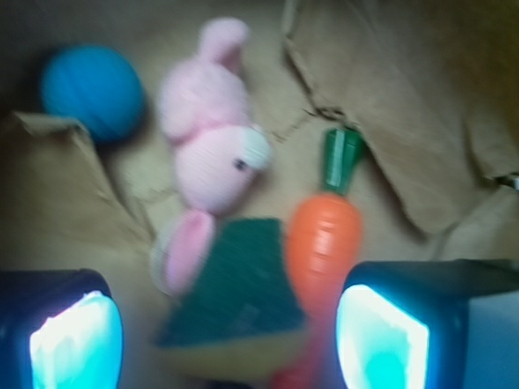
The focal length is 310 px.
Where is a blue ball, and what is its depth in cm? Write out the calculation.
Pixel: (93, 91)
Endpoints: (48, 62), (142, 118)
Span in the image = sqrt((142 - 48)**2 + (118 - 62)**2) = 109 px
Real span ~ 4.1 cm
Distance from the camera = focal length * real span / span in the image = 310 * 4.1 / 109 = 11.7 cm
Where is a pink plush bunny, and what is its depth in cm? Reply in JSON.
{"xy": [214, 156], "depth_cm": 11.2}
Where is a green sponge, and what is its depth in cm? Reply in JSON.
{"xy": [237, 294], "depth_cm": 9.3}
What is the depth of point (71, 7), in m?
0.128
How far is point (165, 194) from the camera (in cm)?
13.9
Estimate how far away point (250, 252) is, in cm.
10.8
